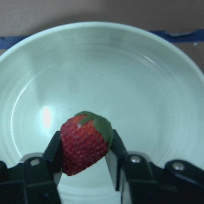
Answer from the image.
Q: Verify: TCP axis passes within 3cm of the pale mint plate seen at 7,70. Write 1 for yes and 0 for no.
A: 0
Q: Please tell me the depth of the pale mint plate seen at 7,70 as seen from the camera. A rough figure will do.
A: 17cm
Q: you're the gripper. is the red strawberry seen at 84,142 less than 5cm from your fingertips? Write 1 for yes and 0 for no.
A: 1
